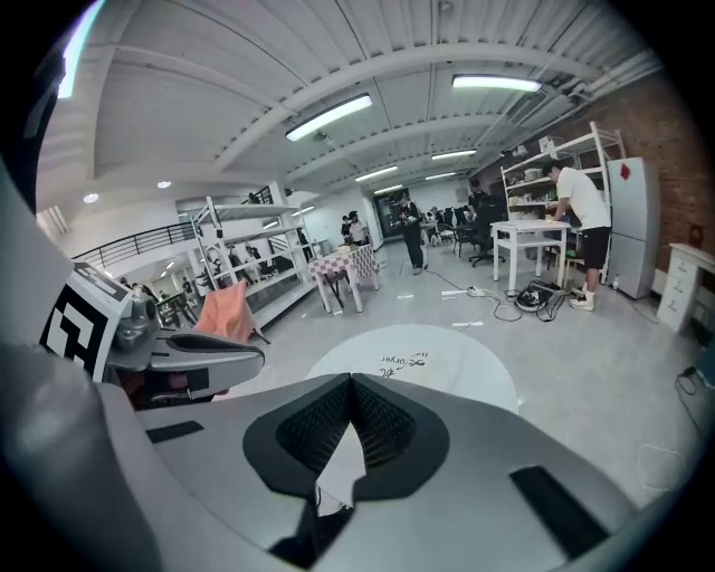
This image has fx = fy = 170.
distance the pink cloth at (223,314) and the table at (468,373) 215 centimetres
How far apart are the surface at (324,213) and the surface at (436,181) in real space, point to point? 397 centimetres
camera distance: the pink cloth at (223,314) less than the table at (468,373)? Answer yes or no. no
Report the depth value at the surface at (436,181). 477 centimetres
